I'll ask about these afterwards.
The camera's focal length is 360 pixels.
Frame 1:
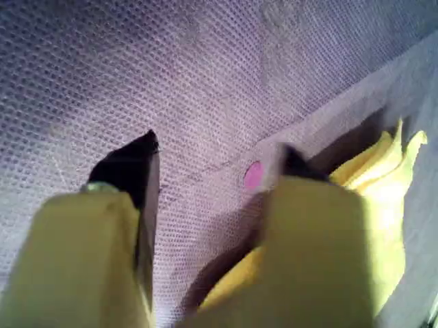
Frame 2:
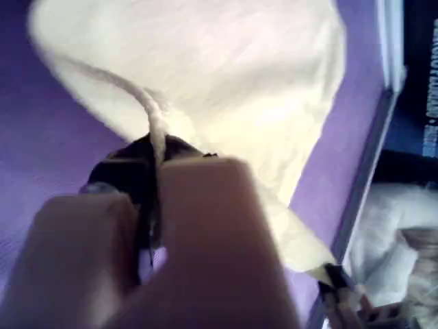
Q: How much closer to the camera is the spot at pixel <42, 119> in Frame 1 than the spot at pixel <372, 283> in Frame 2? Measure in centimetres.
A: 69.3 cm
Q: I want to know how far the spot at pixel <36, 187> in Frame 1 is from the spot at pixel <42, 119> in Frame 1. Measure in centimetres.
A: 1.9 cm
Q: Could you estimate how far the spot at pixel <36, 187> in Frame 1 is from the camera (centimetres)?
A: 9.2 cm
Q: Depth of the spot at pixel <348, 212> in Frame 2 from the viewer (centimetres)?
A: 59.0 cm
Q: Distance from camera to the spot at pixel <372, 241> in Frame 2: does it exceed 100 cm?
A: no
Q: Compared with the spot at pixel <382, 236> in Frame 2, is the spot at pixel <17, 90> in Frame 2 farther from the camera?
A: no
